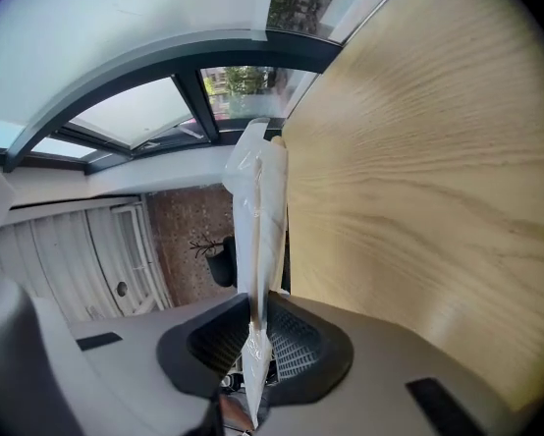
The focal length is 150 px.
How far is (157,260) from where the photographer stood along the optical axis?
2202 millimetres

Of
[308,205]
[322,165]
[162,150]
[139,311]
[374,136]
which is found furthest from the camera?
[139,311]

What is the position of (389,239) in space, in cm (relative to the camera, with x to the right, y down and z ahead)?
(11.5, 2.0, 12.6)

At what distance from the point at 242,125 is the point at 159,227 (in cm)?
222.2

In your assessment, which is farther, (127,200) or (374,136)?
(127,200)

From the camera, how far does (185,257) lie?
7.787 ft

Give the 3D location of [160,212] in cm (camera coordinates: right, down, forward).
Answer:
(-191.8, -10.2, 217.9)

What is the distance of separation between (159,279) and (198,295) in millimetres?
815

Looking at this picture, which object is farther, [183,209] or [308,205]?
[183,209]

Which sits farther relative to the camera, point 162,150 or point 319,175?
point 162,150

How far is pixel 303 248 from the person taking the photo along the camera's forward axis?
0.360 metres

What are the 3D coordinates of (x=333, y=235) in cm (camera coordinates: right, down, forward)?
(9.7, 2.7, 22.7)

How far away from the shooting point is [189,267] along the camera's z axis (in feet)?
7.920

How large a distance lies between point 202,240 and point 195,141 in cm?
173.9

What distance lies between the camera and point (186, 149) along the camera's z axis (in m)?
1.159

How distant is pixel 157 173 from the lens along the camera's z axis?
1134 millimetres

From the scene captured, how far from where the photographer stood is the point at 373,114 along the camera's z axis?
0.385 feet

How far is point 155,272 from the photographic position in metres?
2.070

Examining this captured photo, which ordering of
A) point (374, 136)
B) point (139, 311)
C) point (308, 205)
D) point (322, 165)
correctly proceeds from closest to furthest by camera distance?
1. point (374, 136)
2. point (322, 165)
3. point (308, 205)
4. point (139, 311)

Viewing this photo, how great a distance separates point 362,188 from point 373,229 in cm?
4.7

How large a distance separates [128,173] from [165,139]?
52.6cm

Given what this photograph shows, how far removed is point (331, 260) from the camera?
23.9 centimetres

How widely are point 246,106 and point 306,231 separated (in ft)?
4.206
